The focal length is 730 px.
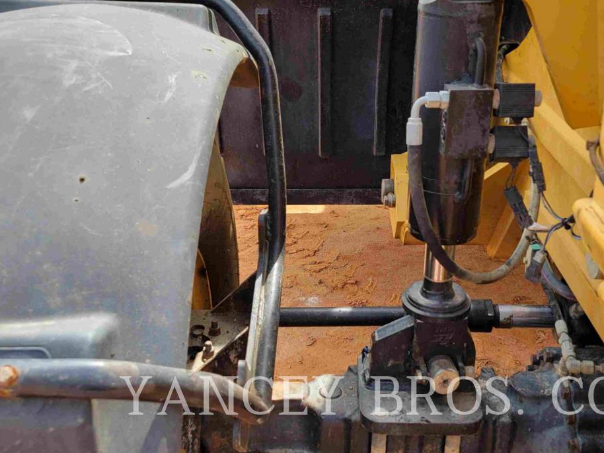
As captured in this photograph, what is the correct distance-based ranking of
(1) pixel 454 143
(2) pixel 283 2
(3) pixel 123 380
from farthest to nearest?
(2) pixel 283 2 > (1) pixel 454 143 > (3) pixel 123 380

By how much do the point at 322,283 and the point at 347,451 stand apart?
2.32 m

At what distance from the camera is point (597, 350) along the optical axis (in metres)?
1.38

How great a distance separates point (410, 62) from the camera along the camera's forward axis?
261 cm

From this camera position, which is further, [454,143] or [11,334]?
[454,143]

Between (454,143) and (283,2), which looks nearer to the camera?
(454,143)

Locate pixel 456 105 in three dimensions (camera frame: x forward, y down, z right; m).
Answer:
(1.18, -0.20, 0.26)

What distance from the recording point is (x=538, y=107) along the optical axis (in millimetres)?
1765

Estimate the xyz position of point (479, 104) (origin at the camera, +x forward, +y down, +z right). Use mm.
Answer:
(1180, -201, 293)

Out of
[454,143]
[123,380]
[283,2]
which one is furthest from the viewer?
[283,2]

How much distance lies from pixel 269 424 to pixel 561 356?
1.88ft

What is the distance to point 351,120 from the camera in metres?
2.72

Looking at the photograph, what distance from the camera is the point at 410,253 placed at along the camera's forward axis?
3.95 meters

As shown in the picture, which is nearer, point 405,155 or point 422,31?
point 422,31

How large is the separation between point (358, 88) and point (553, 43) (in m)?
1.42

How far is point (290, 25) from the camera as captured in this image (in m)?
2.58

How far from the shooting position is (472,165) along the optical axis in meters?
1.25

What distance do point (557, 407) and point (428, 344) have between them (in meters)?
0.26

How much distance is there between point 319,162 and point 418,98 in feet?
5.10

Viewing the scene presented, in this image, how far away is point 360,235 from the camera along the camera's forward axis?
421cm

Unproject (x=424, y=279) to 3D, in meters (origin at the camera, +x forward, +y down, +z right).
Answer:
(1.41, 0.10, 0.24)

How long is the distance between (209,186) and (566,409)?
866 millimetres

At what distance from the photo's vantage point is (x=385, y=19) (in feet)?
8.21
